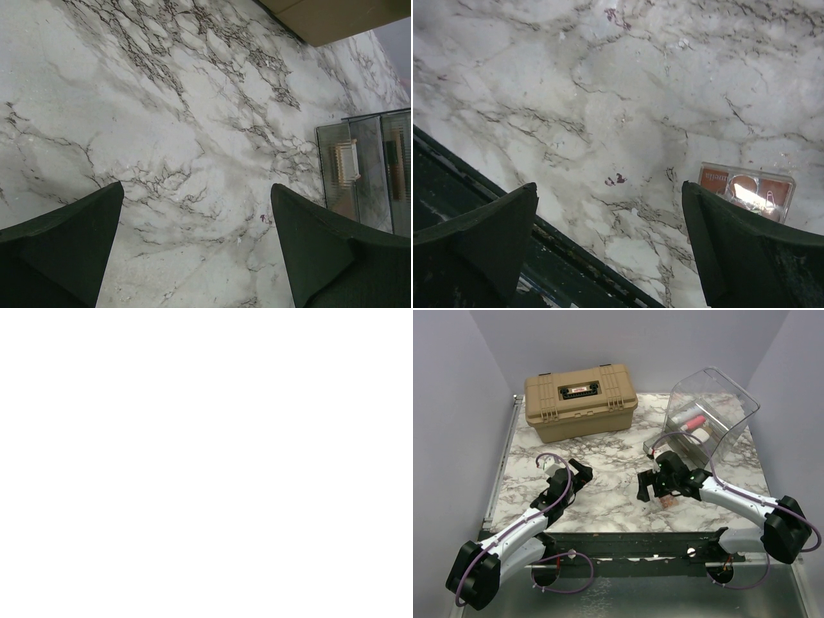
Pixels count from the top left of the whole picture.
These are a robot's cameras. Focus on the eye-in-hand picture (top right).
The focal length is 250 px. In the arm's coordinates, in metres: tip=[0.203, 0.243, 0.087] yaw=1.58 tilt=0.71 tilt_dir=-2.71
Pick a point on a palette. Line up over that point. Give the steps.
Palette: pixel (747, 192)
Spot straight below the gripper: (642, 159)
Gap right in the picture: about 0.084 m
Gap up in the picture: about -0.019 m
Picture right, in the arm's axes = (cos(yaw), sin(yaw)) = (cos(1.58), sin(1.58)) = (-0.009, 1.000)
Picture up, in the arm's axes = (-sin(yaw), cos(yaw)) = (-1.000, -0.009)
Move = gap right * picture right + gap up * picture up = 0.084 * (-0.009, 1.000) + (-0.019) * (-1.000, -0.009) = (0.018, 0.084) m
Goal = tip + move = (0.203, 0.243) + (0.018, 0.084) = (0.221, 0.327) m
Distance to move = sqrt(0.018^2 + 0.084^2) = 0.086 m
Lined up before the move (within 0.02 m)? 0.086 >= 0.02, so no
